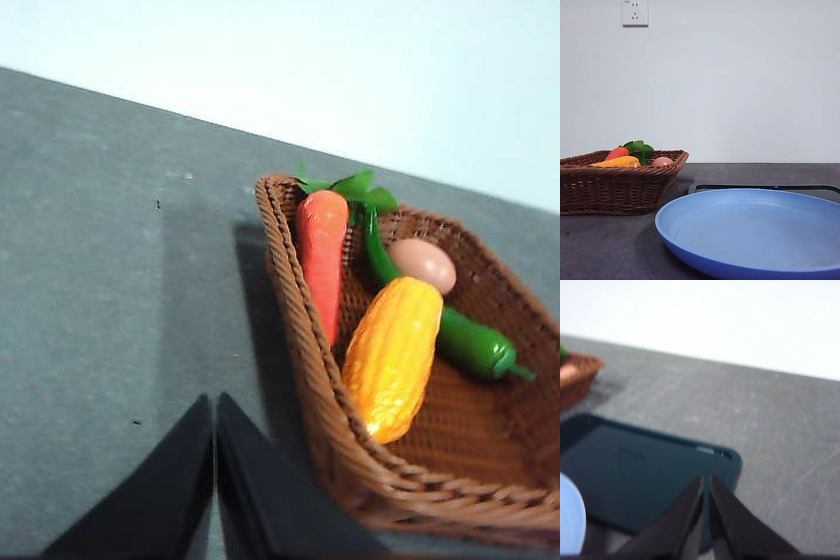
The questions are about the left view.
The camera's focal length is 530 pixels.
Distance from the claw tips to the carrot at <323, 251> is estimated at 0.263 m.
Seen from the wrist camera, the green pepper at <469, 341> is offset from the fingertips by 0.166 m right.
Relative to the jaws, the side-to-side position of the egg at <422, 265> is 0.161 m right.
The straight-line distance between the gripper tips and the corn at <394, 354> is 0.187 m.
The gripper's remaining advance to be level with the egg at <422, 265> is 0.289 m.
